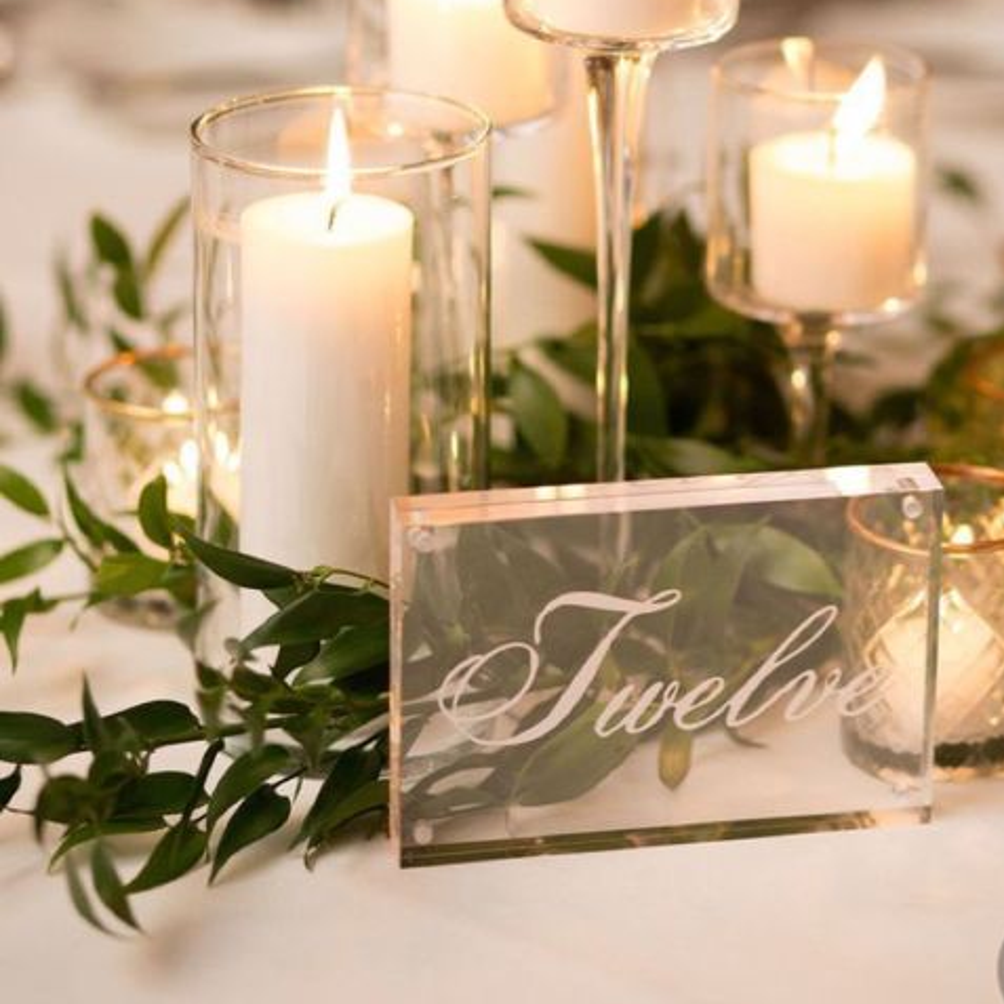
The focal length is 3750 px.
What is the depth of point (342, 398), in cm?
114.0
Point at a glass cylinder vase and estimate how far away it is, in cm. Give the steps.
Position in the image: (339, 314)
Endpoints: (318, 567), (354, 87)
Size in the image = √((354 − 318)² + (567 − 87)²) = 481 px
Actual size ≈ 14.7 cm
Distance = focal length × actual size ÷ size in the image = 3750 × 14.7 ÷ 481 = 114.6 cm
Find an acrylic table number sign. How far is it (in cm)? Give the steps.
Position in the image: (653, 664)
Endpoints: (396, 693), (931, 628)
Size in the image = √((931 − 396)² + (693 − 628)²) = 539 px
Actual size ≈ 16.0 cm
Distance = focal length × actual size ÷ size in the image = 3750 × 16.0 ÷ 539 = 111.3 cm
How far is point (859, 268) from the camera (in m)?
1.244
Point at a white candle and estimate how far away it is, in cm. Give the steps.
Position in the image: (323, 373)
Endpoints: (312, 565), (337, 110)
Size in the image = √((337 − 312)² + (565 − 110)²) = 456 px
Actual size ≈ 13.8 cm
Distance = focal length × actual size ÷ size in the image = 3750 × 13.8 ÷ 456 = 113.5 cm
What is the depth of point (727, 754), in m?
1.132
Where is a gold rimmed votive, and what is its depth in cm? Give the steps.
Position in the image: (958, 624)
Endpoints: (937, 769), (975, 466)
Size in the image = √((975 − 937)² + (769 − 466)²) = 305 px
Actual size ≈ 9.3 cm
Distance = focal length × actual size ÷ size in the image = 3750 × 9.3 ÷ 305 = 114.3 cm
